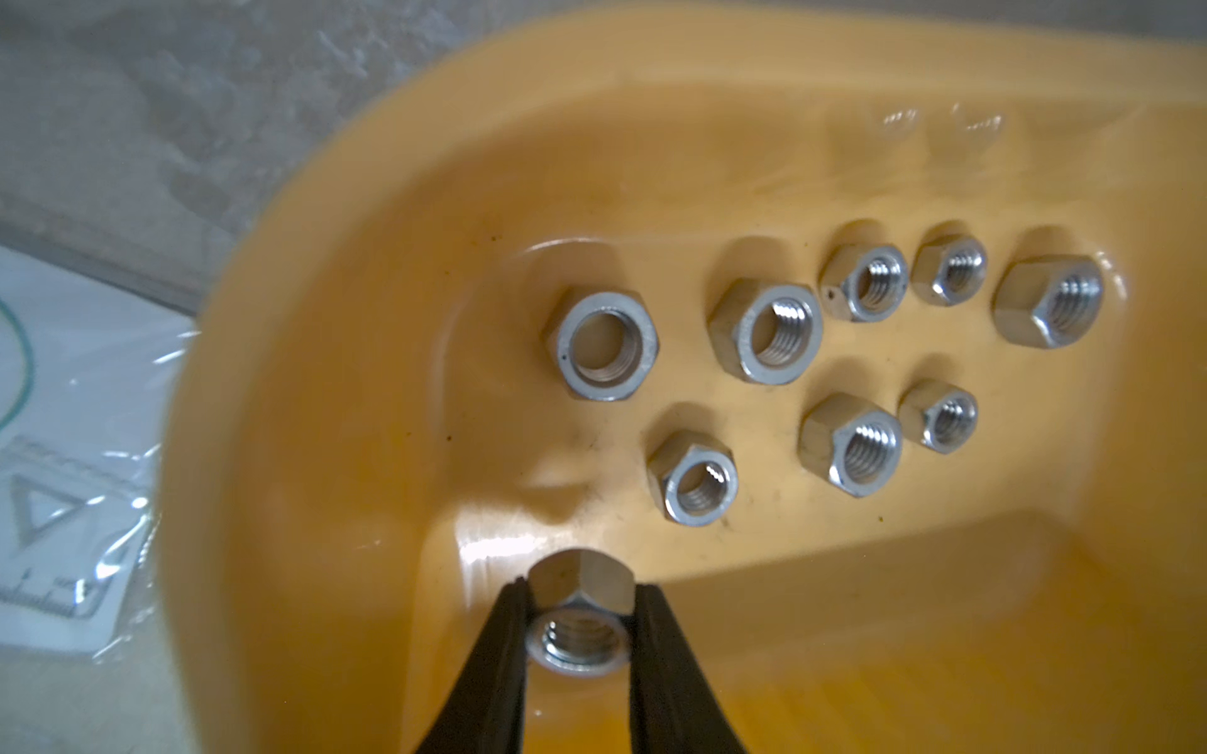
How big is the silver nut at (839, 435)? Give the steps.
True size: about 2.9 cm
Edge pixels: (806, 416), (895, 468)
Apparent size = sqrt((895 - 806)^2 + (468 - 416)^2) = 103 px
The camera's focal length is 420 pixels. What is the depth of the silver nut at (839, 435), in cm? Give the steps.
Depth = focal length * true size / apparent size = 420 * 2.9 / 103 = 11.8 cm
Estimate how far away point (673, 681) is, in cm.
6.8
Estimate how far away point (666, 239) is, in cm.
9.7
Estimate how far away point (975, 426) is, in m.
0.125
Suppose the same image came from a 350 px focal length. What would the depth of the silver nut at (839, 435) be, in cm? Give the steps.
Depth = focal length * true size / apparent size = 350 * 2.9 / 103 = 9.9 cm
